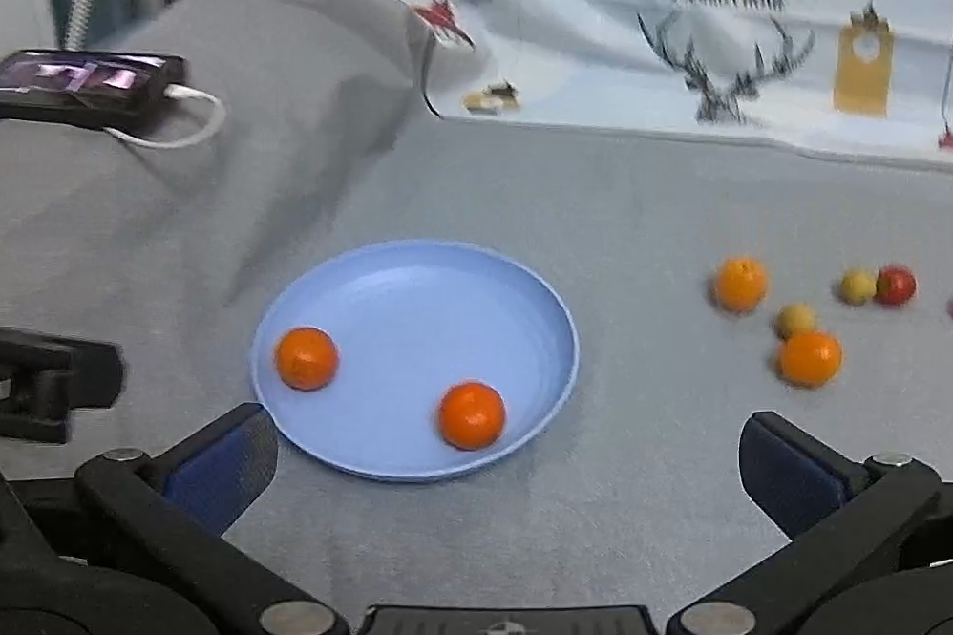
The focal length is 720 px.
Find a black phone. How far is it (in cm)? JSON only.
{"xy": [77, 83], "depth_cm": 39.4}
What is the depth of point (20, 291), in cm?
30.6
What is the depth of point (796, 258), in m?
0.523
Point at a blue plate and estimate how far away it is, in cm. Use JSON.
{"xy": [412, 293], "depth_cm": 48.2}
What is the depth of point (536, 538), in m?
0.347
